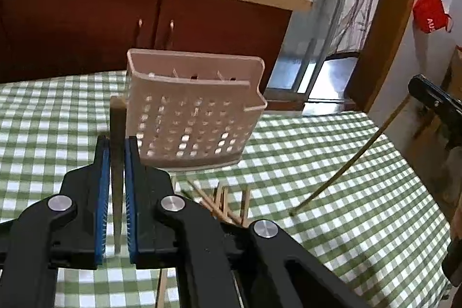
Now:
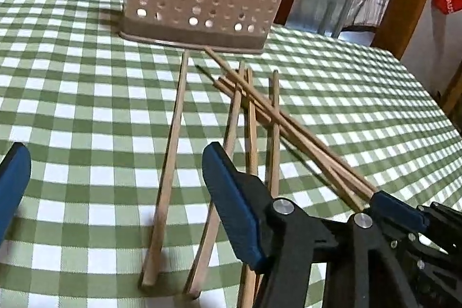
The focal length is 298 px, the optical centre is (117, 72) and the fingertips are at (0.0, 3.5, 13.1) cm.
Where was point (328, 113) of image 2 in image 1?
[291, 215]
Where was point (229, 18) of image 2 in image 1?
[210, 147]
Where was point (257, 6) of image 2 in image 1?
[235, 133]
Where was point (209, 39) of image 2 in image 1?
[193, 162]
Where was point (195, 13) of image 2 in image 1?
[181, 148]
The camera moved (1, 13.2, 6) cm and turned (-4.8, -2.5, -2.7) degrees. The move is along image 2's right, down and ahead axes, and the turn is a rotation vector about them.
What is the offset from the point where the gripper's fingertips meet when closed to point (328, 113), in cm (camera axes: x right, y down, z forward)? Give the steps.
In image 1: (291, 215)
Lens distortion: too large to triangulate
Depth by eye ≈ 26.1 cm
Right of the camera ≈ 22.9 cm
Down from the camera ≈ 4.4 cm
Offset = (right, down, depth) − fingertips = (22.9, 4.4, 26.1) − (0.0, 3.5, 13.1) = (22.9, 0.9, 13.0) cm
Between the fingers? no
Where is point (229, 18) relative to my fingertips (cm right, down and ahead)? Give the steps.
In image 1: (210, 147)
Lens distortion: too large to triangulate
Depth by eye ≈ 30.8 cm
Right of the camera ≈ 12.3 cm
Down from the camera ≈ -6.0 cm
Offset = (right, down, depth) − fingertips = (12.3, -6.0, 30.8) − (0.0, 3.5, 13.1) = (12.3, -9.5, 17.7) cm
Between the fingers? no
